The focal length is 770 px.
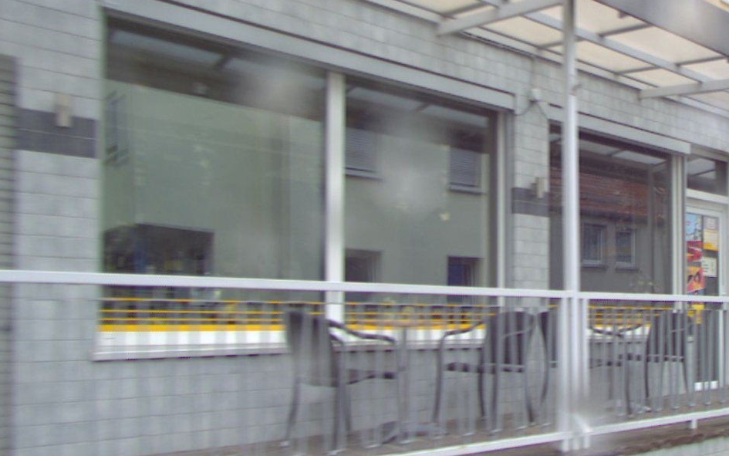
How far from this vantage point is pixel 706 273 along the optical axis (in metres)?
7.97

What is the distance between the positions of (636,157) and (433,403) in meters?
4.13

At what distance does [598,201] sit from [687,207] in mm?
1081

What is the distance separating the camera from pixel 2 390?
167 inches

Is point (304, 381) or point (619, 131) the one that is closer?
point (304, 381)

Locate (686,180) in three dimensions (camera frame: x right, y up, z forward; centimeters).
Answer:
(392, 59, 890)

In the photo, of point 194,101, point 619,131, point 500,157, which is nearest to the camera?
point 500,157

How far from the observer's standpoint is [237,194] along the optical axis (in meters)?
10.3

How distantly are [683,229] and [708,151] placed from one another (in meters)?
1.04

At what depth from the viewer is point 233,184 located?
34.0 feet

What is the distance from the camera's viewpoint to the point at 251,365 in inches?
190

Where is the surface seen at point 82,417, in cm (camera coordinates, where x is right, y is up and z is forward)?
(-148, -98, 432)

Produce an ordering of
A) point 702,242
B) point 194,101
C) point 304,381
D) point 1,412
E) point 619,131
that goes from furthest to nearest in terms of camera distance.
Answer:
1. point 702,242
2. point 194,101
3. point 619,131
4. point 304,381
5. point 1,412

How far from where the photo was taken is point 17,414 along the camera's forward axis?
421cm

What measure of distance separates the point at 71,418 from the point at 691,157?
759 centimetres

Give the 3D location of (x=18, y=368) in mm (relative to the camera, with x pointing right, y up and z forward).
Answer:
(-1737, -703, 4218)

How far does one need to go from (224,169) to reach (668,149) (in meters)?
5.16

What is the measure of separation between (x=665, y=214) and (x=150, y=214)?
19.8 feet

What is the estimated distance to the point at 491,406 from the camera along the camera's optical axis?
580 cm

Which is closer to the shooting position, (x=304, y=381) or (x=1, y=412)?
(x=1, y=412)

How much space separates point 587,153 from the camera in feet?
28.6

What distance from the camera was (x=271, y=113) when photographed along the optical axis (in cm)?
783
